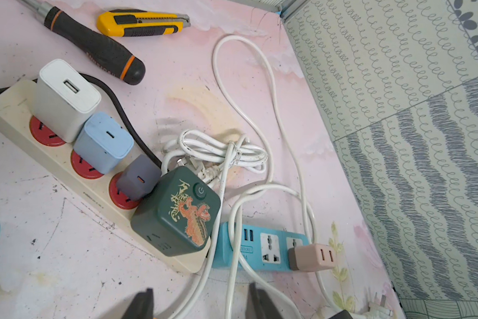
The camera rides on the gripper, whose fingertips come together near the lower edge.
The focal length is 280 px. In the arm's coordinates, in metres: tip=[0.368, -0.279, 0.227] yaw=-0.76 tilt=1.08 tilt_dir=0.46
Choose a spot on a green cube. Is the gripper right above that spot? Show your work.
Green cube: pixel (177, 215)
Going straight down, the gripper lands at: (73, 314)
Error right in the image ≈ 0.050 m
Error up in the image ≈ 0.068 m
Image right, in the arm's axes = (cos(yaw), sin(yaw)) = (cos(-0.76), sin(-0.76)) = (0.725, -0.689)
Image up, in the arm's axes = (-sin(yaw), cos(yaw)) = (0.689, 0.725)
Move = error right × image right + error up × image up = 0.050 × (0.725, -0.689) + 0.068 × (0.689, 0.725) = (0.083, 0.015) m
New position = tip + move = (0.368, -0.279) + (0.083, 0.015) = (0.451, -0.264) m
Distance to move = √(0.083² + 0.015²) = 0.084 m
Lined up (within 0.02 m)? 0.084 ≥ 0.02, so no
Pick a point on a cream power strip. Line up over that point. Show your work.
Cream power strip: pixel (8, 105)
Going straight down, the gripper lands at: (73, 314)
Error right in the image ≈ -0.094 m
Error up in the image ≈ 0.152 m
Image right, in the arm's axes = (cos(yaw), sin(yaw)) = (cos(-0.76), sin(-0.76)) = (0.725, -0.689)
Image up, in the arm's axes = (-sin(yaw), cos(yaw)) = (0.689, 0.725)
Move = error right × image right + error up × image up = -0.094 × (0.725, -0.689) + 0.152 × (0.689, 0.725) = (0.037, 0.175) m
New position = tip + move = (0.368, -0.279) + (0.037, 0.175) = (0.405, -0.104) m
Distance to move = √(0.037² + 0.175²) = 0.179 m
Lined up to begin with (within 0.02 m)? 0.179 ≥ 0.02, so no
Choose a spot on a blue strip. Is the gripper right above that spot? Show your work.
Blue strip: pixel (265, 249)
Going straight down, the gripper lands at: (73, 314)
Error right in the image ≈ 0.215 m
Error up in the image ≈ 0.068 m
Image right, in the arm's axes = (cos(yaw), sin(yaw)) = (cos(-0.76), sin(-0.76)) = (0.725, -0.689)
Image up, in the arm's axes = (-sin(yaw), cos(yaw)) = (0.689, 0.725)
Move = error right × image right + error up × image up = 0.215 × (0.725, -0.689) + 0.068 × (0.689, 0.725) = (0.203, -0.099) m
New position = tip + move = (0.368, -0.279) + (0.203, -0.099) = (0.571, -0.378) m
Distance to move = √(0.203² + (-0.099)²) = 0.226 m
Lined up (within 0.02 m)? 0.226 ≥ 0.02, so no
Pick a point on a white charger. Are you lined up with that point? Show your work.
White charger: pixel (65, 100)
Going straight down, the gripper lands at: (73, 314)
Error right in the image ≈ -0.053 m
Error up in the image ≈ 0.136 m
Image right, in the arm's axes = (cos(yaw), sin(yaw)) = (cos(-0.76), sin(-0.76)) = (0.725, -0.689)
Image up, in the arm's axes = (-sin(yaw), cos(yaw)) = (0.689, 0.725)
Move = error right × image right + error up × image up = -0.053 × (0.725, -0.689) + 0.136 × (0.689, 0.725) = (0.055, 0.135) m
New position = tip + move = (0.368, -0.279) + (0.055, 0.135) = (0.423, -0.144) m
Distance to move = √(0.055² + 0.135²) = 0.146 m
Lined up (within 0.02 m)? 0.146 ≥ 0.02, so no
